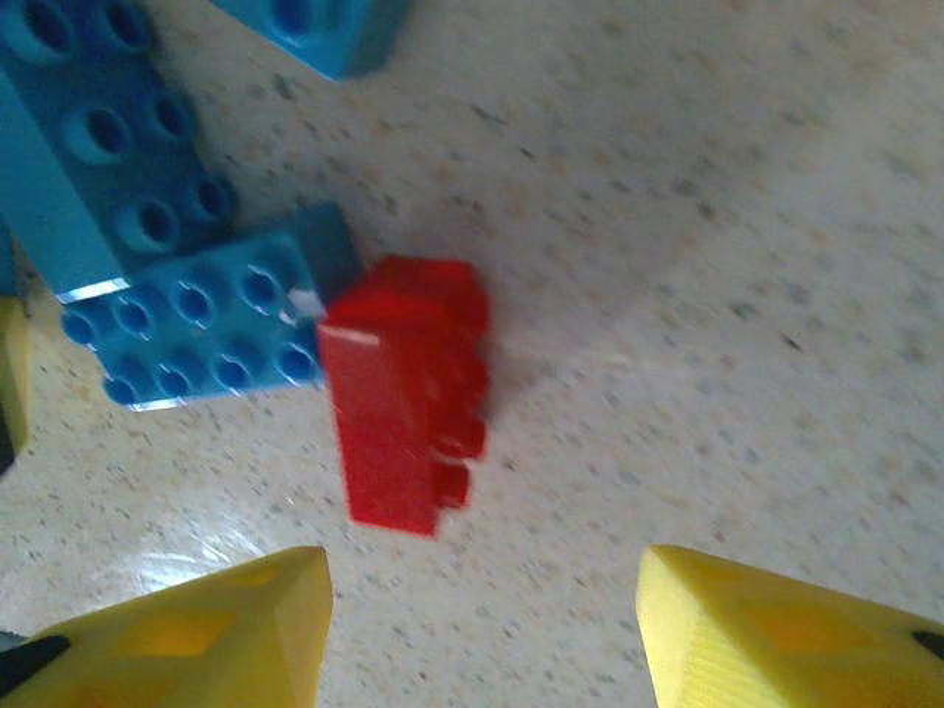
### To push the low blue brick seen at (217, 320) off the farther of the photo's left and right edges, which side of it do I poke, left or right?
Left

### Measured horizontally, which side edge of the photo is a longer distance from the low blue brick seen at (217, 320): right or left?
Right

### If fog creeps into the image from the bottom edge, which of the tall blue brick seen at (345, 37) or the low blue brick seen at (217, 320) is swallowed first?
The low blue brick

